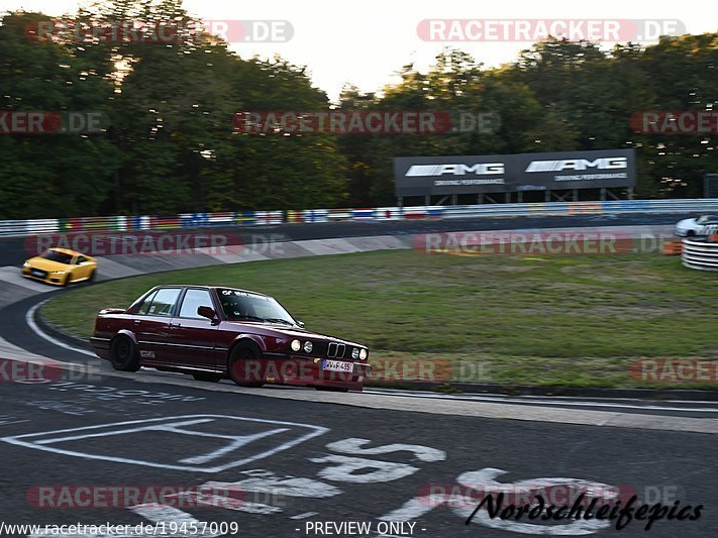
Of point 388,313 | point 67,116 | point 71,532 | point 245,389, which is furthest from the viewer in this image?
point 67,116

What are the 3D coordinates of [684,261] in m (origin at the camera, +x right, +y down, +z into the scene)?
(10.97, -0.24, 28.23)

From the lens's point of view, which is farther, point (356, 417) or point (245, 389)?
point (245, 389)

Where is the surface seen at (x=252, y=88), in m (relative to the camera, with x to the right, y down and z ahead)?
(-7.58, -12.92, 59.86)

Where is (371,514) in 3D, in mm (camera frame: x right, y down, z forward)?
(76, 1533, 5230)

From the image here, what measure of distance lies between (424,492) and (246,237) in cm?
3459

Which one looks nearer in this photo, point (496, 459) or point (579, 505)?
point (579, 505)

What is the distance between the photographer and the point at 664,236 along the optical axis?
39.5 m

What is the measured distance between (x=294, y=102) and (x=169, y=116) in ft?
35.1

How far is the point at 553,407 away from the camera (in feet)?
33.9

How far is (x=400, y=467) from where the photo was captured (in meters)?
6.41

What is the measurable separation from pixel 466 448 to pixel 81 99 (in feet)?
146

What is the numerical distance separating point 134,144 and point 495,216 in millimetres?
22785

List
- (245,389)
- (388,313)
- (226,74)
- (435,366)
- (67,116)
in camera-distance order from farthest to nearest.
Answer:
(226,74) → (67,116) → (388,313) → (435,366) → (245,389)

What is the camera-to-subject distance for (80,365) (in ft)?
43.1

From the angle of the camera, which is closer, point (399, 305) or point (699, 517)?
point (699, 517)

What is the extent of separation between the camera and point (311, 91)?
60.0 meters

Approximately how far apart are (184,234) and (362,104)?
3809 cm

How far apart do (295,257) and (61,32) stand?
2487cm

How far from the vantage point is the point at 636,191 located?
205 ft

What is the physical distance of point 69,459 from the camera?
6504 mm

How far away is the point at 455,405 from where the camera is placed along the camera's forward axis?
9.85 m

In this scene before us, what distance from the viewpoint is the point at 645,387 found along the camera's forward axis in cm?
1169
